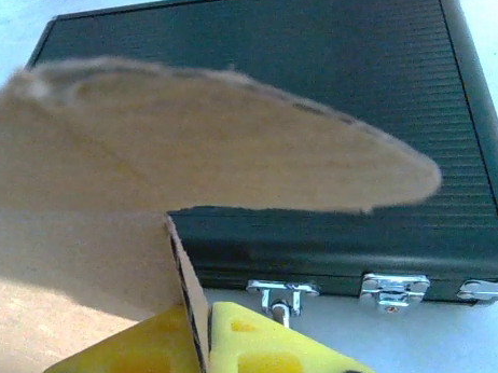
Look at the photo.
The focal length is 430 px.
sideways alignment to the black case at 290,59	0.051 m to the right
the black case at 290,59 height off gripper centerline, wrist view	0.020 m up
the black case at 290,59 approach depth from fingertips	0.184 m
